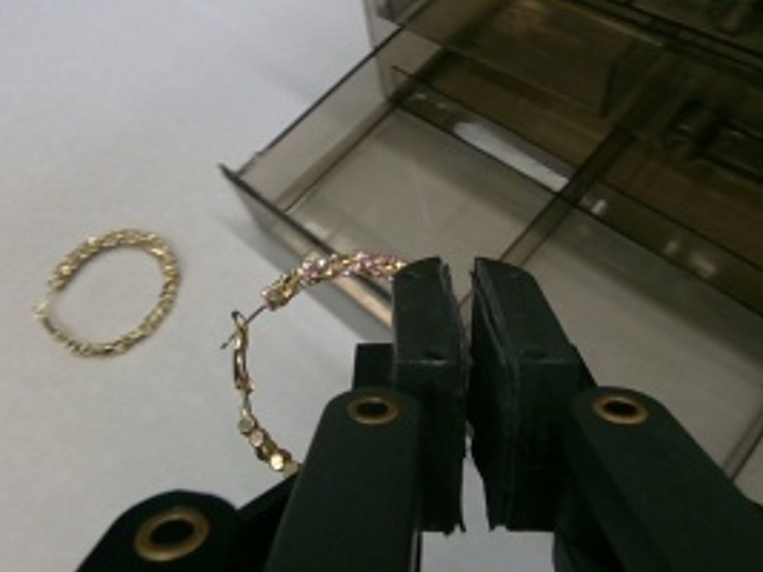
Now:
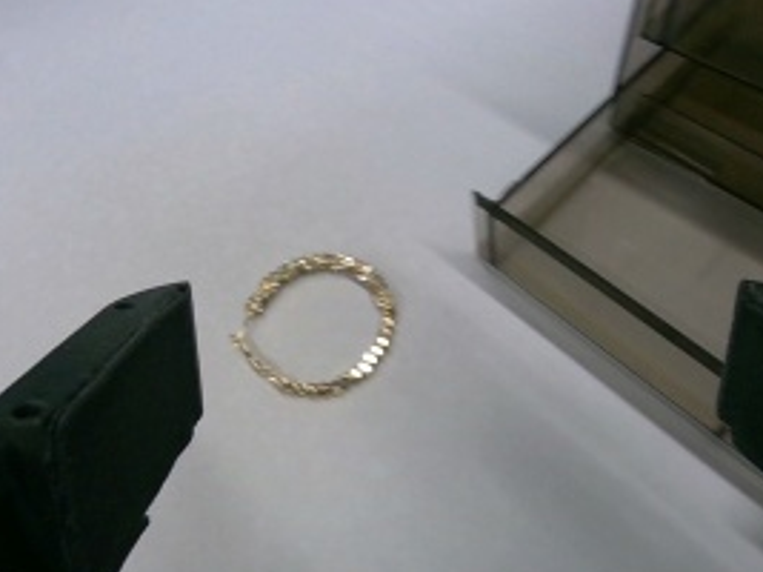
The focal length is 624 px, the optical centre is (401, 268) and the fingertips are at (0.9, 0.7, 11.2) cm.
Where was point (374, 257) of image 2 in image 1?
[168, 230]
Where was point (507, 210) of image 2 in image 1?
[246, 181]
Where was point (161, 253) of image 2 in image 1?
out of view
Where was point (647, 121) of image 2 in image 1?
[414, 89]
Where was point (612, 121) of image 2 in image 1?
[384, 92]
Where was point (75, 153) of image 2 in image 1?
out of view
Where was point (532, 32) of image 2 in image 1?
[337, 14]
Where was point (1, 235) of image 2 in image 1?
out of view
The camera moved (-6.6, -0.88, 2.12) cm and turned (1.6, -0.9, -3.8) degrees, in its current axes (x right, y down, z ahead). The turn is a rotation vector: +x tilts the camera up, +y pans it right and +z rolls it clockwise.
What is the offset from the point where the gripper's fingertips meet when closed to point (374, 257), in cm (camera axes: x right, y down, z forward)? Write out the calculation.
In image 1: (168, 230)
Lens distortion: small
With the camera's turn undone = (168, 230) rotated by (-1.6, 0.9, 3.8) degrees = (182, 233)
Disparity in x = 182 − 374 = -192 px
Pixels from centre = 182 − 401 = -219 px
Depth = (focal length × move right − pixels from centre × move ahead) / disparity = (624 × (-6.6) − (-219) × 2.12) / (-192) = (-4118.4 − (-464.28)) / (-192) = -3654.12 / (-192) = 19.0 cm
Right of the camera = (x − centre x) × depth / focal length = (374 − 401) × 19.0 / 624 = -0.8 cm
Down from the camera = (y − centre y) × depth / focal length = (257 − 268) × 19.0 / 624 = -0.3 cm
From the fingertips = (right, down, depth) − fingertips = (-0.8, -0.3, 19.0) − (0.9, 0.7, 11.2) = (-1.7, -1.0, 7.8) cm
Would closing now pinch that exact spot? no
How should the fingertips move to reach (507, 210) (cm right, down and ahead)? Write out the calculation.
In image 1: (246, 181)
Lens distortion: small
With the camera's turn undone = (246, 181) rotated by (-1.6, 0.9, 3.8) degrees = (262, 189)
Disparity in x = 262 − 507 = -245 px
Pixels from centre = 262 − 401 = -139 px
Depth = (focal length × move right − pixels from centre × move ahead) / disparity = (624 × (-6.6) − (-139) × 2.12) / (-245) = (-4118.4 − (-294.68)) / (-245) = -3823.72 / (-245) = 15.6 cm
Right of the camera = (x − centre x) × depth / focal length = (507 − 401) × 15.6 / 624 = 2.6 cm
Down from the camera = (y − centre y) × depth / focal length = (210 − 268) × 15.6 / 624 = -1.4 cm
From the fingertips = (right, down, depth) − fingertips = (2.6, -1.4, 15.6) − (0.9, 0.7, 11.2) = (1.7, -2.1, 4.4) cm
Would closing now pinch that exact spot? no
